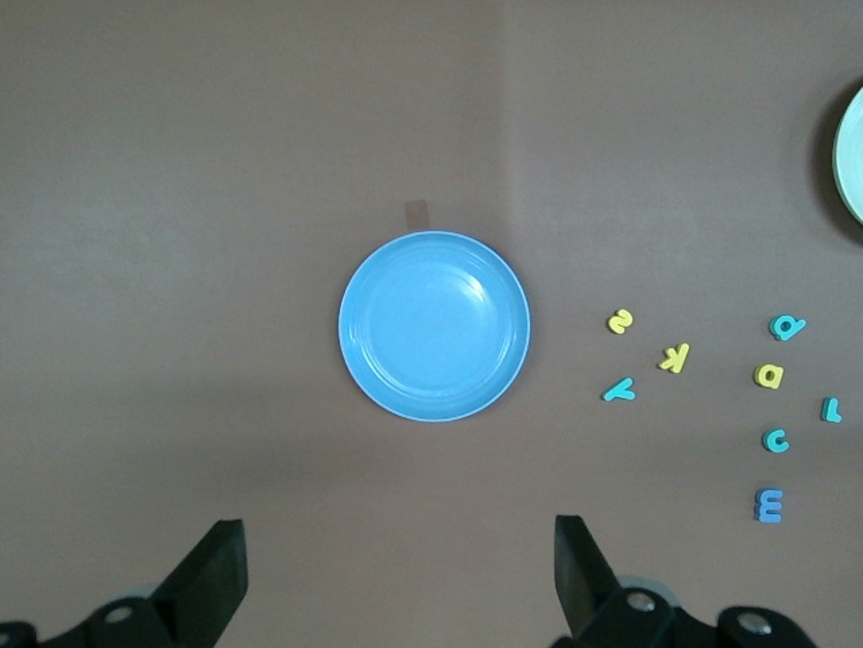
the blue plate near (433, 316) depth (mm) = 557
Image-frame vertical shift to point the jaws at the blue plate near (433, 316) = up
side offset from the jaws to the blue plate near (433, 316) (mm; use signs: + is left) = -7
